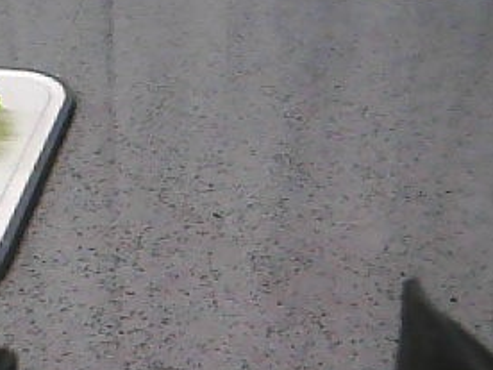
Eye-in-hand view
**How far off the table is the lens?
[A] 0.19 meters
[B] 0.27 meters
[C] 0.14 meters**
[B]

